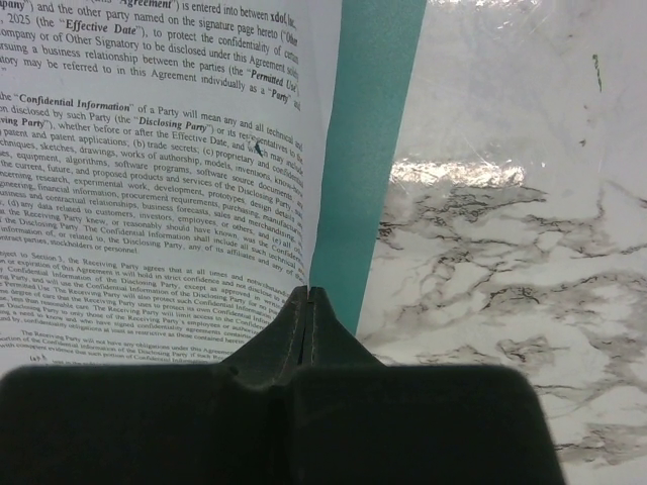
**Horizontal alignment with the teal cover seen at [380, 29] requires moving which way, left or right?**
Relative to the end effector, the teal cover seen at [380, 29] falls on the right.

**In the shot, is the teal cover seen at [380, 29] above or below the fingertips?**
In the shot, the teal cover seen at [380, 29] is above the fingertips.

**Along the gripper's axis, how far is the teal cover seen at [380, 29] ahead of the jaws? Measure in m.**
Depth-wise, along the approach, the teal cover seen at [380, 29] lies in front of the fingers by 0.063 m.

